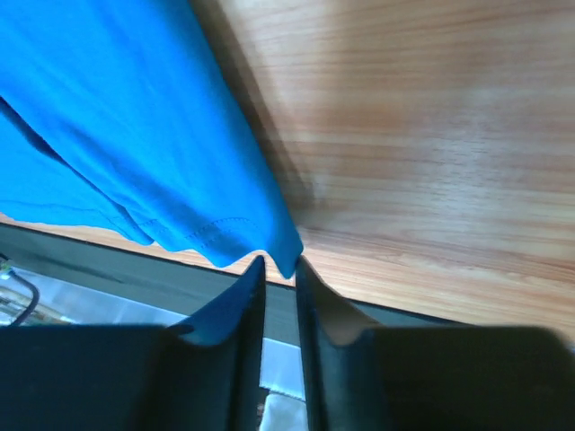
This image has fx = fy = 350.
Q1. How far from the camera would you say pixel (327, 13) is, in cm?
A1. 6.9 cm.

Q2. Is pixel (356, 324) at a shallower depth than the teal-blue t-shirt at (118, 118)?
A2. Yep.

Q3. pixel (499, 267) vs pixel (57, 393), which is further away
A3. Pixel (499, 267).

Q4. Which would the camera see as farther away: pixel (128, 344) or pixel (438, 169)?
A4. Pixel (438, 169).

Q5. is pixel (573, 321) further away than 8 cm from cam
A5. Yep.

